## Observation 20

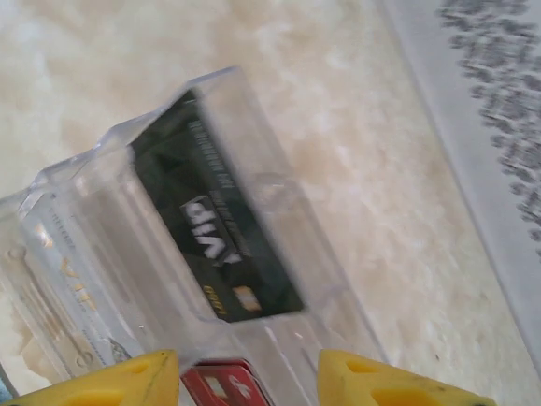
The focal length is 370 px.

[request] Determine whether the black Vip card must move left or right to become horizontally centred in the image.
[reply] Right.
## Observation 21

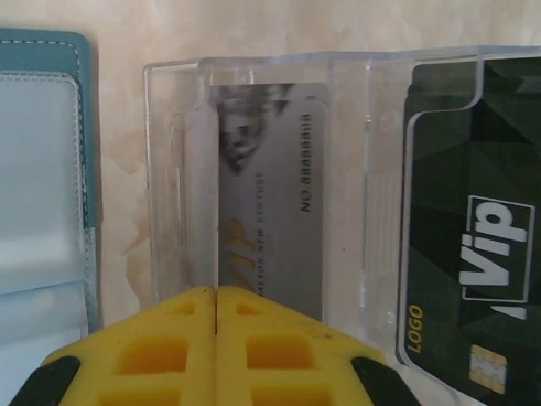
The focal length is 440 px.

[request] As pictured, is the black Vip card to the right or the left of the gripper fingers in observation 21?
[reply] Right.
